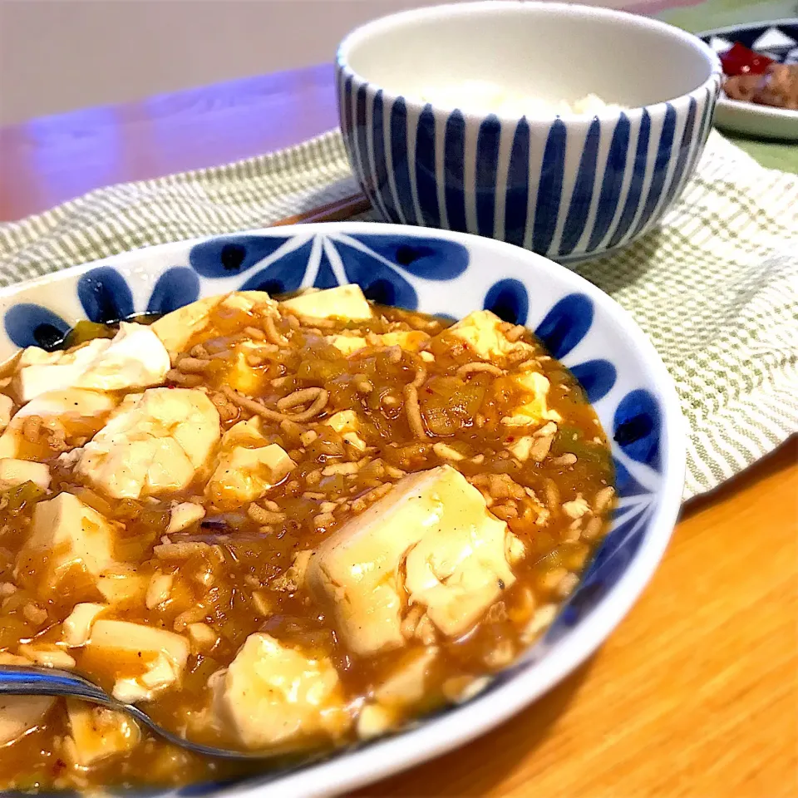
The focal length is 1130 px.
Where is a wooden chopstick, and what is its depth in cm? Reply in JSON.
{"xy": [330, 211], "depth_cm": 38.3}
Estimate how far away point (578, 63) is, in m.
0.395
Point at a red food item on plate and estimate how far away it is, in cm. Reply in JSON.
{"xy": [744, 61], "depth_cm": 47.0}
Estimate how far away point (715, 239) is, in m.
0.372
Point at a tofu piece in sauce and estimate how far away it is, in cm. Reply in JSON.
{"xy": [426, 555], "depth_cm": 25.2}
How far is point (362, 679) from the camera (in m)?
0.245
